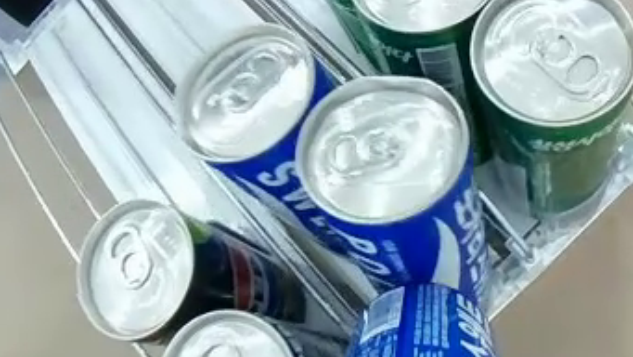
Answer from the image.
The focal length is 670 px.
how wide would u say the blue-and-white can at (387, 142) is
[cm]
4.5
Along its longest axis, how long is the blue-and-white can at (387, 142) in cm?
6.7
